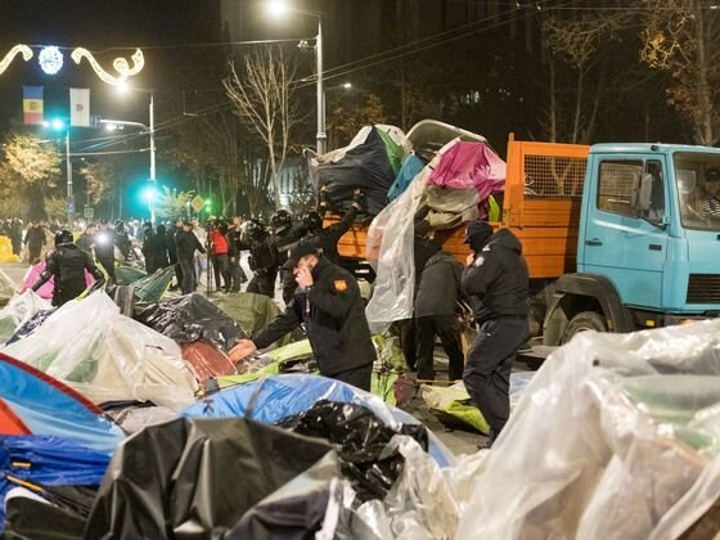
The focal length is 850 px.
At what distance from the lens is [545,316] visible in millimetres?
9677

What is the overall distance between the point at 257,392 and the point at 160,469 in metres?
1.87

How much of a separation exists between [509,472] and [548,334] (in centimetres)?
695

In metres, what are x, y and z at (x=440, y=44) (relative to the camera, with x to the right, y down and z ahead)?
(3.20, -8.99, 33.99)

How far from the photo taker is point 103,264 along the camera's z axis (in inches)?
669

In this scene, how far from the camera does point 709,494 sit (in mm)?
2299

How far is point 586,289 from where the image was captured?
9.01 metres

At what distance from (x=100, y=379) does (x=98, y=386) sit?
0.62ft

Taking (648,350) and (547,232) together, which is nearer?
(648,350)

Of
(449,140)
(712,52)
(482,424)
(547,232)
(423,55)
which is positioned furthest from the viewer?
(423,55)

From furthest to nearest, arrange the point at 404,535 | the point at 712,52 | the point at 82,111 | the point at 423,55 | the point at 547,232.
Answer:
1. the point at 423,55
2. the point at 82,111
3. the point at 712,52
4. the point at 547,232
5. the point at 404,535

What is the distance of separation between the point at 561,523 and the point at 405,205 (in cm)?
770

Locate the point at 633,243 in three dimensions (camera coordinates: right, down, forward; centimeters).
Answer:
(277, -27, 866)

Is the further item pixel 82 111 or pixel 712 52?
pixel 82 111

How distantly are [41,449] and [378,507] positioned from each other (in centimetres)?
150

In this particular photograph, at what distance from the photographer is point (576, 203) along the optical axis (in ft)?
32.2

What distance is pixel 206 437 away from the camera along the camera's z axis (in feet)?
9.36

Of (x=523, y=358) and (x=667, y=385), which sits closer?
(x=667, y=385)

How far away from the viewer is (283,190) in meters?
49.9

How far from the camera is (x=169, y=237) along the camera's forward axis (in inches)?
816

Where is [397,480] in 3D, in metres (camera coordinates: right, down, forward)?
(0.15, 0.84, 3.42)

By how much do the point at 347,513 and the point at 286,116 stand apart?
3143cm

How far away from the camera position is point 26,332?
28.1 feet
